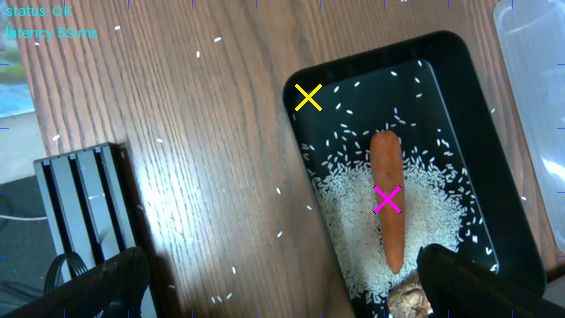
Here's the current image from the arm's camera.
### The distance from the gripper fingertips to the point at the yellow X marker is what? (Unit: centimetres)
The separation between the fingertips and the point at the yellow X marker measures 20.9 centimetres.

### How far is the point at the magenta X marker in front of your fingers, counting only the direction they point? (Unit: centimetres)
The axial distance from the jaws to the point at the magenta X marker is 14.7 centimetres.

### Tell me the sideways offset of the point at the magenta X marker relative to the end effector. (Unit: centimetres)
The left/right gap between the gripper fingers and the point at the magenta X marker measures 9.4 centimetres to the right.

